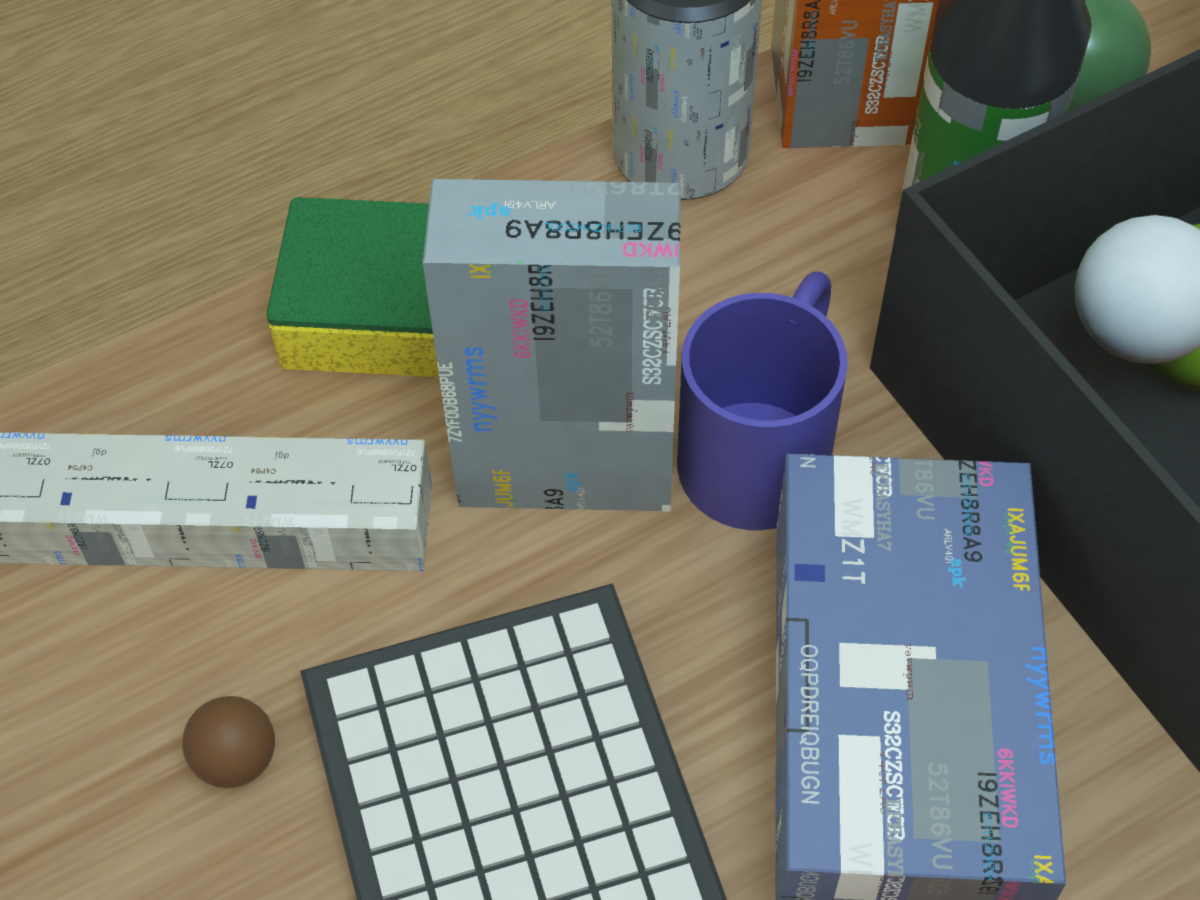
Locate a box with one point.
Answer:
[912,684]

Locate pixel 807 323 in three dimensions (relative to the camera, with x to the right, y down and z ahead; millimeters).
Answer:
(84, -51, 752)

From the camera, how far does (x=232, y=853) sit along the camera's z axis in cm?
70.6

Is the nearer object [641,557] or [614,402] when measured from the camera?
[614,402]

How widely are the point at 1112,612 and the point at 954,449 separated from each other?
10.1 cm

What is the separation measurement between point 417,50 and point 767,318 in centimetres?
130.6

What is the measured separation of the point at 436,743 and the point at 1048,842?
23.0 centimetres

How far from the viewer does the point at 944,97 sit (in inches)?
30.15

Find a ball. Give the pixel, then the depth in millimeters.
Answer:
(1142, 289), 716 millimeters

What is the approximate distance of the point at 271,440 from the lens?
2.511ft

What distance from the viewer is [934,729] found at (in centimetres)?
66.5

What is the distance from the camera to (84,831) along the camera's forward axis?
0.71 m

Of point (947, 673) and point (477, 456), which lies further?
point (477, 456)

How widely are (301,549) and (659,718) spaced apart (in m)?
0.16

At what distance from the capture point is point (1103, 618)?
0.73 m

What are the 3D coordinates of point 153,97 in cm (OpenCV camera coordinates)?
(-47.0, -37.1, 195.1)

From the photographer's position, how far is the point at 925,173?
807 mm

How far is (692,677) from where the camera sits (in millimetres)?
744

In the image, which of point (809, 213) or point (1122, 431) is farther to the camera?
point (809, 213)
